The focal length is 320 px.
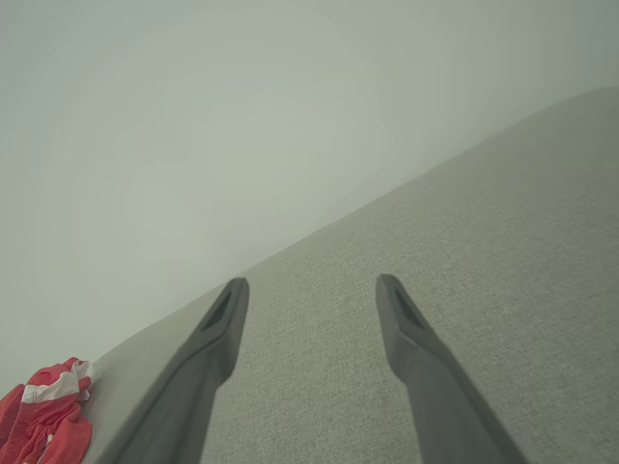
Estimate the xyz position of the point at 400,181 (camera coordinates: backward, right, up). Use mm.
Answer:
(-673, 189, 105)

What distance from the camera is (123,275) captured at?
793 millimetres

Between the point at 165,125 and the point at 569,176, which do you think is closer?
the point at 569,176

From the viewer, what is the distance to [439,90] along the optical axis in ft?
1.96

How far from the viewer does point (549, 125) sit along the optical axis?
39.0 cm

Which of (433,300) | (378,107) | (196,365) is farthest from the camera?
(378,107)

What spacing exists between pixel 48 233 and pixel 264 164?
55.3 cm

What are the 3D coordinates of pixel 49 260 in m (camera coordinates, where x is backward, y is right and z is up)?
(-0.775, -0.652, -0.071)

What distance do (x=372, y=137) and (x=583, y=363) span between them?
534 millimetres

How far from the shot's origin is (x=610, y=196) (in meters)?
0.25

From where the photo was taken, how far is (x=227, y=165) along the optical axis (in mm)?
668

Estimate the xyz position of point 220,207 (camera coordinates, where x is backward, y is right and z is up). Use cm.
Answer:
(-70.9, -19.8, 5.4)

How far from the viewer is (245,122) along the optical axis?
0.63m

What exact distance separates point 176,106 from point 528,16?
63.8cm

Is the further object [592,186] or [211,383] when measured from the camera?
[592,186]

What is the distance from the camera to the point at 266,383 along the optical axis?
28.2cm

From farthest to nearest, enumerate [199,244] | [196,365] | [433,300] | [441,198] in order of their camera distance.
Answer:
[199,244] → [441,198] → [433,300] → [196,365]

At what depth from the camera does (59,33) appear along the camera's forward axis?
564 mm

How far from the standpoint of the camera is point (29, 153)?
661mm

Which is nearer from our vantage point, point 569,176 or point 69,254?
point 569,176

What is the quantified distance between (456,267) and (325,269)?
0.510 feet

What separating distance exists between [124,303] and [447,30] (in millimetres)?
948

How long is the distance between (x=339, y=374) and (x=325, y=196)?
1.583 feet
